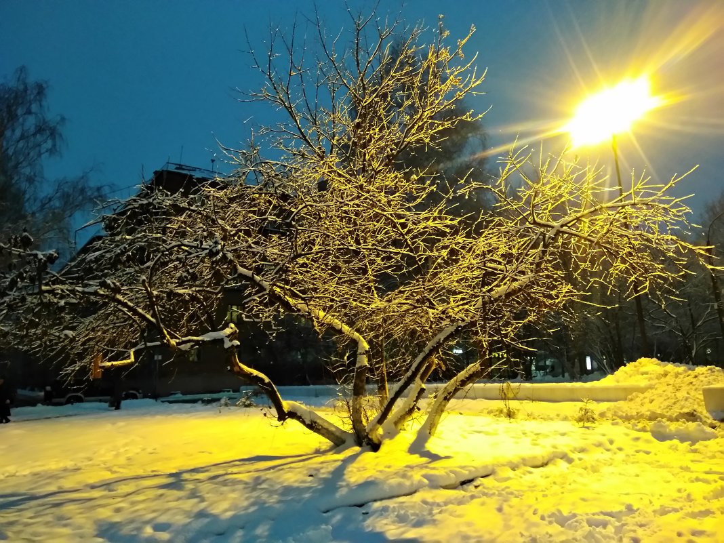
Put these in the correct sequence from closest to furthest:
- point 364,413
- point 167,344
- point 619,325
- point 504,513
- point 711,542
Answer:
point 711,542, point 504,513, point 167,344, point 364,413, point 619,325

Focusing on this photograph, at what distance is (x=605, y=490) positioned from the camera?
6.16 meters

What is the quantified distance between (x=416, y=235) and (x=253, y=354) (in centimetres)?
2274

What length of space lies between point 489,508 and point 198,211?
207 inches

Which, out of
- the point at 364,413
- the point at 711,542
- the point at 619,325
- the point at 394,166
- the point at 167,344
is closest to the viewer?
the point at 711,542

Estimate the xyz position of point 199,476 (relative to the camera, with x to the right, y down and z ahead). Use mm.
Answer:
(-2162, 2727, 7020)

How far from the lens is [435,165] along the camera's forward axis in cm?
2333

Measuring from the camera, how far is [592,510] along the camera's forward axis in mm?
5426

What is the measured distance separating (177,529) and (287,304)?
3.68 meters

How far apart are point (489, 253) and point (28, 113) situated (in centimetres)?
1992

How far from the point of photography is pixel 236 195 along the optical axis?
7621mm

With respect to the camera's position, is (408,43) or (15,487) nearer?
(15,487)

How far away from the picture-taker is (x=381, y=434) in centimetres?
822

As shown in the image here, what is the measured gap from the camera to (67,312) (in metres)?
9.16

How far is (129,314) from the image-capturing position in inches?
283

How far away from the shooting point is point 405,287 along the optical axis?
820 cm

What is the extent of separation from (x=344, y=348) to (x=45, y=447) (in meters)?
6.77

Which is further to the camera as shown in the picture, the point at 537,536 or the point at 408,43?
the point at 408,43

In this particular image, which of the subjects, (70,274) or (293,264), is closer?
(293,264)

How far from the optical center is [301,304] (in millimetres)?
8117

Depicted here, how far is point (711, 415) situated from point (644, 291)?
410 centimetres

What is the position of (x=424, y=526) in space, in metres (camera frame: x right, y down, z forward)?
(0.60, 2.48, 5.13)

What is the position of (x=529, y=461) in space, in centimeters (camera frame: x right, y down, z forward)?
(235, 266, 738)
